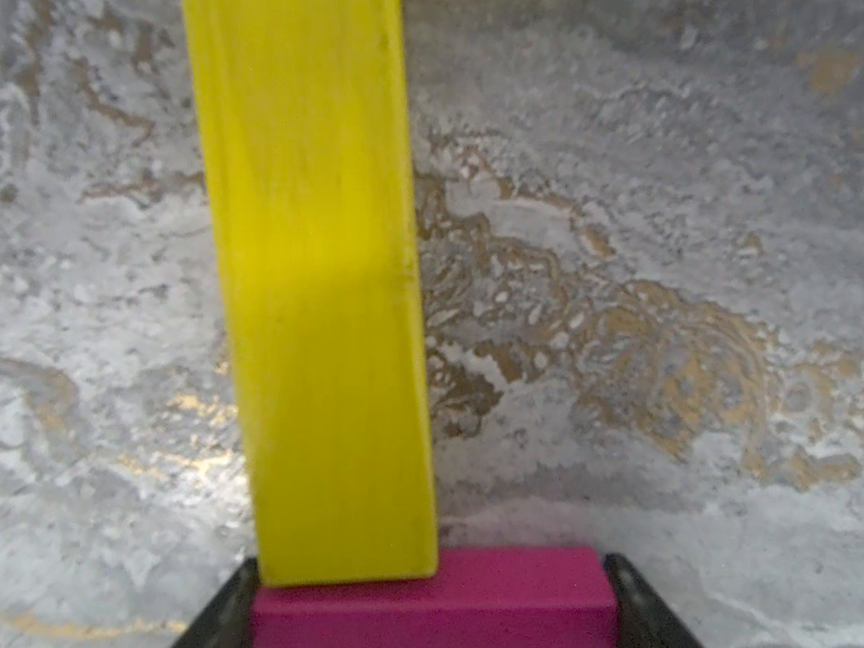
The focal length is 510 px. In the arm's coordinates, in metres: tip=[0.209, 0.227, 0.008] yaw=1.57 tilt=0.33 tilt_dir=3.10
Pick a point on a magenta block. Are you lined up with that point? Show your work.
Magenta block: pixel (432, 644)
Where the gripper would land: (441, 586)
Error right in the image ≈ -0.001 m
Error up in the image ≈ 0.000 m
Image right, in the arm's axes = (cos(yaw), sin(yaw)) = (cos(1.57), sin(1.57)) = (0.001, 1.000)
Image up, in the arm's axes = (-sin(yaw), cos(yaw)) = (-1.000, 0.001)
Move = error right × image right + error up × image up = -0.001 × (0.001, 1.000) + 0.000 × (-1.000, 0.001) = (0.000, -0.001) m
Target = tip + move = (0.209, 0.227) + (0.000, -0.001) = (0.209, 0.226) m
Distance to move = √(0.000² + (-0.001)²) = 0.001 m
Lined up (within 0.02 m)? 0.001 < 0.02, so yes
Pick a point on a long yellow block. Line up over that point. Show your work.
Long yellow block: pixel (315, 249)
Where the gripper would land: (441, 586)
Error right in the image ≈ -0.019 m
Error up in the image ≈ 0.059 m
Image right, in the arm's axes = (cos(yaw), sin(yaw)) = (cos(1.57), sin(1.57)) = (0.001, 1.000)
Image up, in the arm's axes = (-sin(yaw), cos(yaw)) = (-1.000, 0.001)
Move = error right × image right + error up × image up = -0.019 × (0.001, 1.000) + 0.059 × (-1.000, 0.001) = (-0.059, -0.019) m
Target = tip + move = (0.209, 0.227) + (-0.059, -0.019) = (0.150, 0.208) m
Distance to move = √((-0.059)² + (-0.019)²) = 0.062 m
Lined up before moving (within 0.02 m)? 0.062 ≥ 0.02, so no
